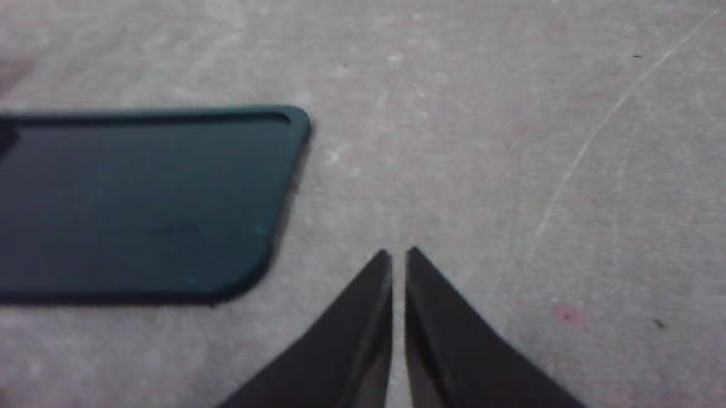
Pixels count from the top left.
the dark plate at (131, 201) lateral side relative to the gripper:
Left.
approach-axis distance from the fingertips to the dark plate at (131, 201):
7 in.
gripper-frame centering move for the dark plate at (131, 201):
Left: 6 in, then down: 3 in.
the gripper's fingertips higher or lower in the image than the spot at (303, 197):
Lower.
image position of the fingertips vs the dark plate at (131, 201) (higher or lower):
Lower.
